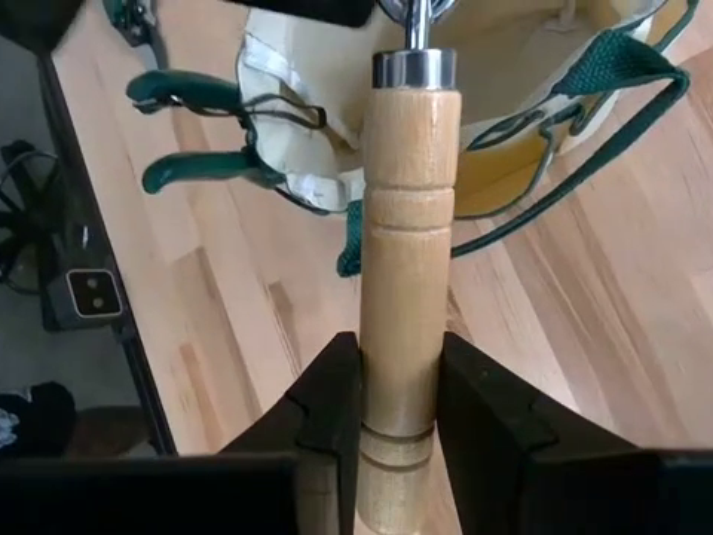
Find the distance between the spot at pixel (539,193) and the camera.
~31.5 centimetres
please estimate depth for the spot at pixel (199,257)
~41.3 centimetres
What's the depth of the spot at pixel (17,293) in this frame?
~174.7 centimetres
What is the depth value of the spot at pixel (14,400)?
~81.3 centimetres
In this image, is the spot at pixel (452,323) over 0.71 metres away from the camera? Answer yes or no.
No
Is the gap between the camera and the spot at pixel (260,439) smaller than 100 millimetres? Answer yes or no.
Yes
